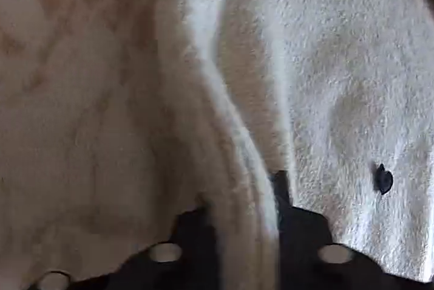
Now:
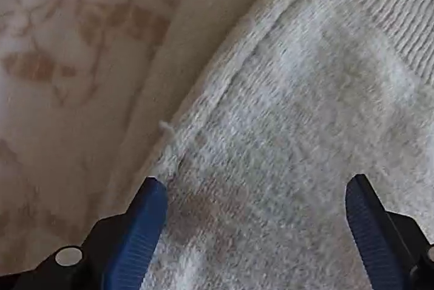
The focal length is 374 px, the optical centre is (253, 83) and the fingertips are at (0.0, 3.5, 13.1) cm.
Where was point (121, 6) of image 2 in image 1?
out of view
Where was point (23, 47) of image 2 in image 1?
out of view
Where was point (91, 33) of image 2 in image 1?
[56, 0]
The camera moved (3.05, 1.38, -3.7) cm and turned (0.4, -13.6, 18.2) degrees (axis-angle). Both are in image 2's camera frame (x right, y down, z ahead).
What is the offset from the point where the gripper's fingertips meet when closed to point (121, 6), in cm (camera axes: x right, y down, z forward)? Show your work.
In image 1: out of view, so can't triangulate
Estimated depth ~ 16.4 cm
Right of the camera ~ -6.2 cm
Down from the camera ~ -3.6 cm
From the fingertips = (right, down, depth) - fingertips = (-6.2, -3.6, 16.4) - (0.0, 3.5, 13.1) = (-6.2, -7.1, 3.3) cm
Between the fingers? no
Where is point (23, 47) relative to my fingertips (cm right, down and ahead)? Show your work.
In image 1: out of view, so can't triangulate
Estimated depth ~ 13.8 cm
Right of the camera ~ -9.9 cm
Down from the camera ~ -1.6 cm
From the fingertips = (right, down, depth) - fingertips = (-9.9, -1.6, 13.8) - (0.0, 3.5, 13.1) = (-9.9, -5.1, 0.7) cm
Between the fingers? no
